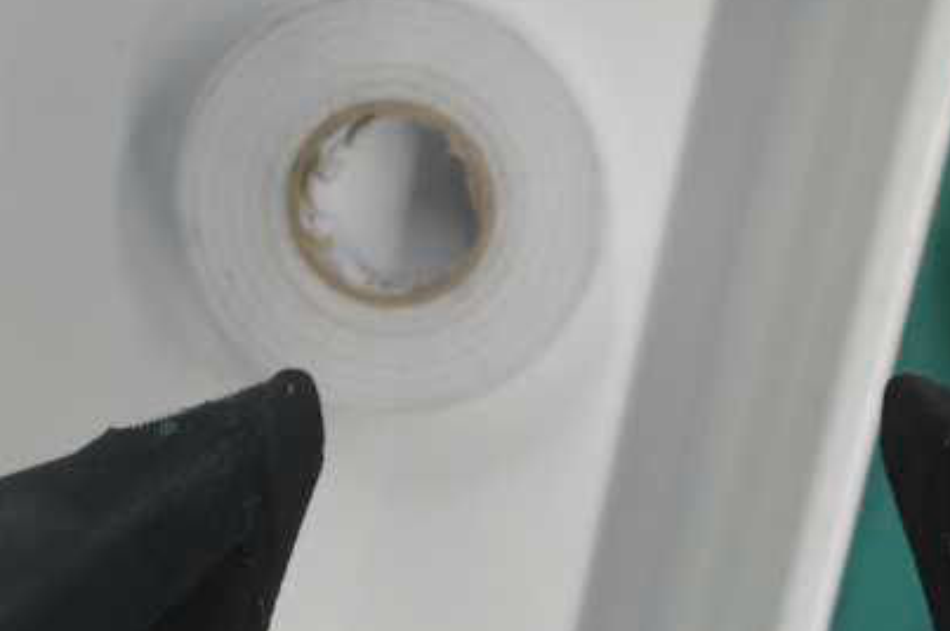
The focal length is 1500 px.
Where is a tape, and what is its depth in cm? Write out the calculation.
Pixel: (394, 206)
Edge pixels: (185, 231), (598, 168)
Apparent size = √((598 − 185)² + (231 − 168)²) = 418 px
Actual size ≈ 7.1 cm
Distance = focal length × actual size / apparent size = 1500 × 7.1 / 418 = 25.5 cm
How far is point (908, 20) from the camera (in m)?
0.240
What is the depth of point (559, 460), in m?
0.286
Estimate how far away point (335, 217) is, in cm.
27.2
